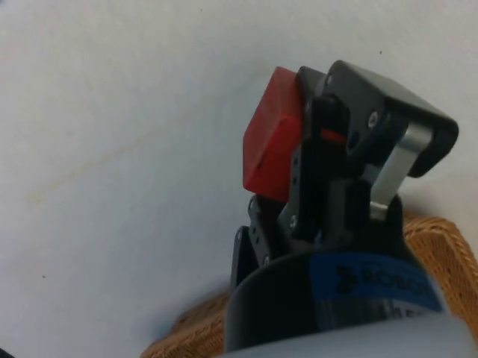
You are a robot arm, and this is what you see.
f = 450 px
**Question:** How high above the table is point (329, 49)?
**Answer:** ~0.0 in.

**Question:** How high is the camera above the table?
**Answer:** ~15.0 in.

